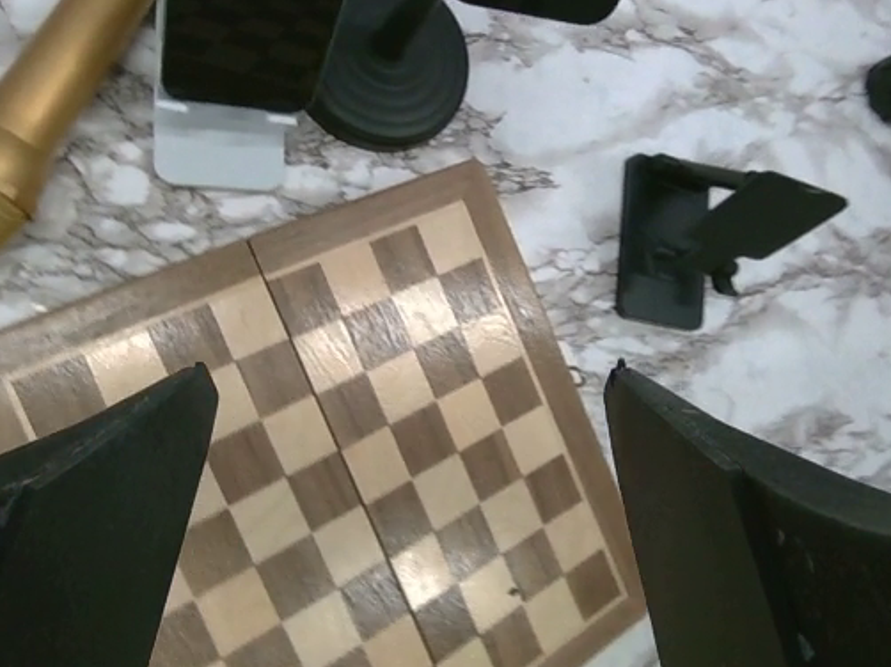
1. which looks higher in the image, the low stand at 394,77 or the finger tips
The low stand at 394,77
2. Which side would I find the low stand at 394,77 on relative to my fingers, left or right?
Left
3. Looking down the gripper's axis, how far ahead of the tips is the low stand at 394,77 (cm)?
27.2 cm
